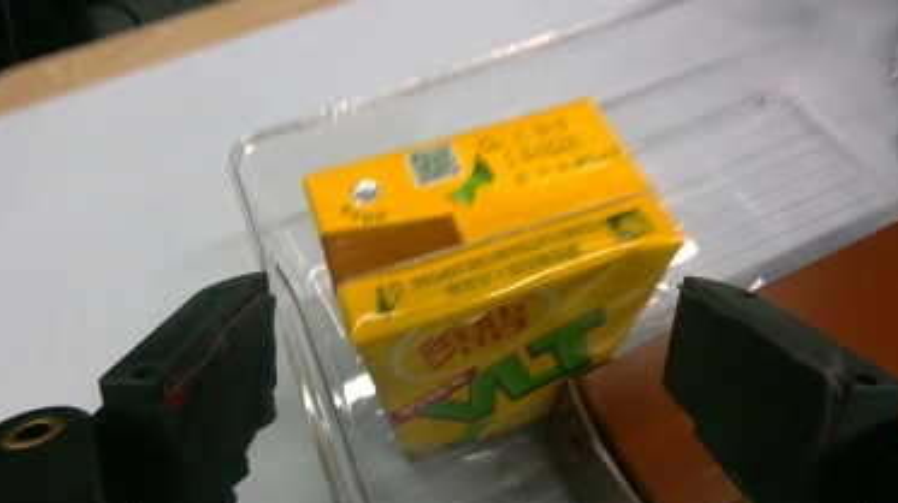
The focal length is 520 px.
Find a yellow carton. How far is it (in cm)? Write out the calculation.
Location: (504, 239)
Opposite edges: (345, 321), (675, 224)
Size in the image = sqrt((675 - 345)^2 + (321 - 224)^2) = 344 px
Actual size: about 6.1 cm
Depth = focal length * actual size / size in the image = 520 * 6.1 / 344 = 9.2 cm
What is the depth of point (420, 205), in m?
0.100
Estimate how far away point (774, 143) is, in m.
0.247
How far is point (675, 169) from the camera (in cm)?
24.3
